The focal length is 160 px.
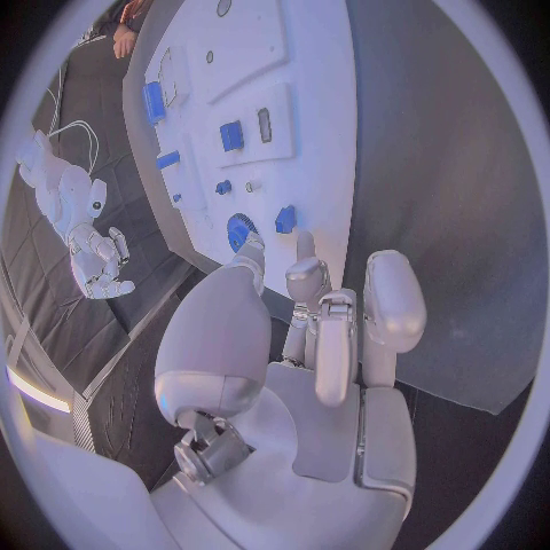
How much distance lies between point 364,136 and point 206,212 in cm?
26.7

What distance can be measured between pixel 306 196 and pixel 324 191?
1.9 cm

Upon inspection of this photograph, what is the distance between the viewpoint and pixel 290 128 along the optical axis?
10.8 centimetres

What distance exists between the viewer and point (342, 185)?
116 millimetres

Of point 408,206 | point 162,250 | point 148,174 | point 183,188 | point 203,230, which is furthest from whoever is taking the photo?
point 162,250

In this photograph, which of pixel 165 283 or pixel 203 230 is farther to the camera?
pixel 165 283

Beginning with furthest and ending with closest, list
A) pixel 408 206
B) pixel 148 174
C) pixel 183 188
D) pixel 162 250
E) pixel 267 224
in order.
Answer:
pixel 162 250
pixel 148 174
pixel 183 188
pixel 267 224
pixel 408 206

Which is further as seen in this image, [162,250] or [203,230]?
[162,250]

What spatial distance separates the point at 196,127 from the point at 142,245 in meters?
1.151

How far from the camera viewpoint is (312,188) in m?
0.133

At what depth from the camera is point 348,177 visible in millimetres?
109

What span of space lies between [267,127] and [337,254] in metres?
0.119

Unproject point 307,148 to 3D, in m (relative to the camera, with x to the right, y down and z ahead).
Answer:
(0.025, -0.088, 0.115)

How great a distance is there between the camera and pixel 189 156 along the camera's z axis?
197 millimetres

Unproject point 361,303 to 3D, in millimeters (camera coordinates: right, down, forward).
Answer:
(97, 24, 166)

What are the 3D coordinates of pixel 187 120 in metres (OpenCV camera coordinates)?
(-0.137, -0.189, 0.168)

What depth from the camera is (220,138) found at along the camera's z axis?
15.3 cm

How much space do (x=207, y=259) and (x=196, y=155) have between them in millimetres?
230

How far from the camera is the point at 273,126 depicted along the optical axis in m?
0.113

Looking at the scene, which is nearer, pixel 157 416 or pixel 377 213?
pixel 377 213

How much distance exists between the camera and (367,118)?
0.081 meters

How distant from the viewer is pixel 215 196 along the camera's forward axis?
22.5cm
